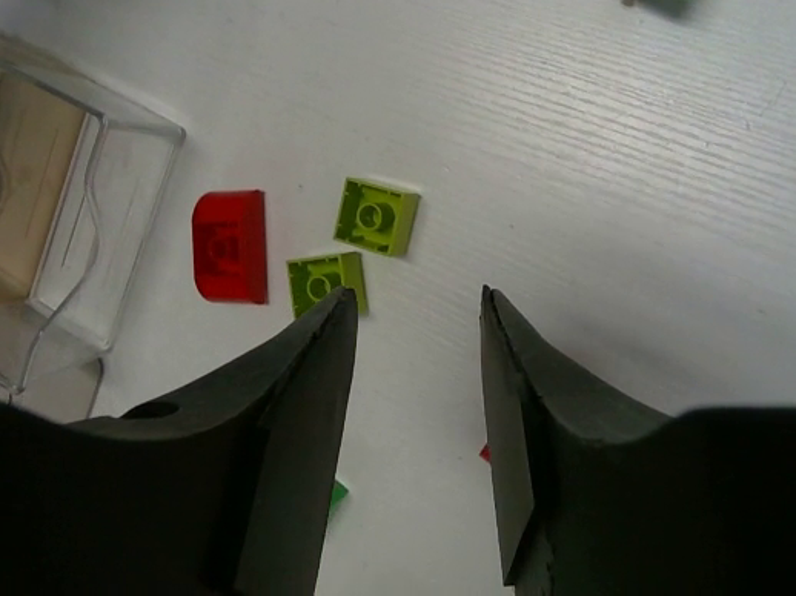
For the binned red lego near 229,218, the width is 4 centimetres.
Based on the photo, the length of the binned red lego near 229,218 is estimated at 6 centimetres.
